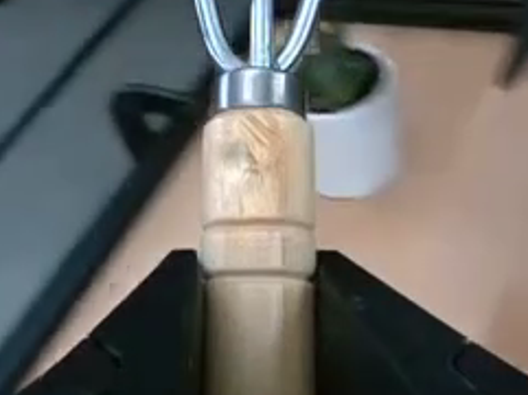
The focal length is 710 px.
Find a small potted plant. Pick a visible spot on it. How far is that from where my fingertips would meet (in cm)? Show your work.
Where the fingertips would meet: pixel (252, 282), depth ≈ 11.0 cm
Small potted plant: pixel (347, 71), depth ≈ 43.7 cm
Ahead = object depth − fingertip depth = 43.7 − 11.0 = 32.7 cm
Right of the fingertips ≈ 8.9 cm
Down from the fingertips ≈ -7.3 cm
Total distance = √(ahead² + right² + down²) = √(32.7² + 8.9² + (-7.3)²) = 34.7 cm
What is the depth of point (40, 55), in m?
2.449
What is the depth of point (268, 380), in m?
0.094
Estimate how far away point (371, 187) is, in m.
0.461
